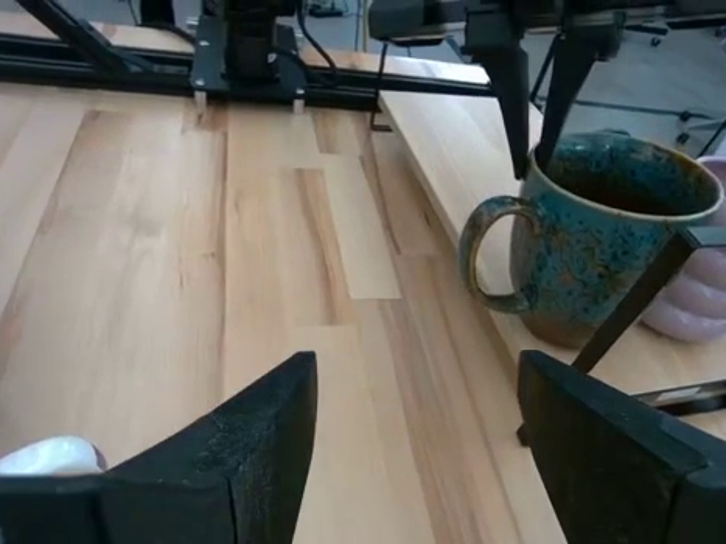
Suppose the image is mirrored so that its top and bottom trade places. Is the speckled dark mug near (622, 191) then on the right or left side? right
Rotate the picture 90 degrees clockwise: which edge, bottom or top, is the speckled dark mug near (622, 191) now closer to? bottom
